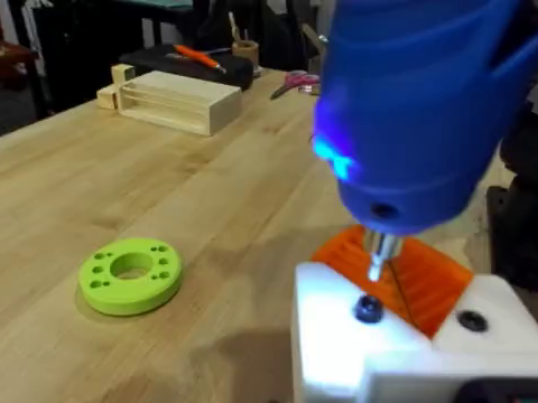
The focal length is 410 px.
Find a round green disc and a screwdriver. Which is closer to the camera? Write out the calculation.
Round green disc: at (129, 274), depth ≈ 38.7 cm
Screwdriver: at (194, 55), depth ≈ 81.3 cm
Compare the depths: 38.7 < 81.3
Answer: round green disc
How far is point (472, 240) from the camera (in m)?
0.477
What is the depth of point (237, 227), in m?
0.466
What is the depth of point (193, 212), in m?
0.488
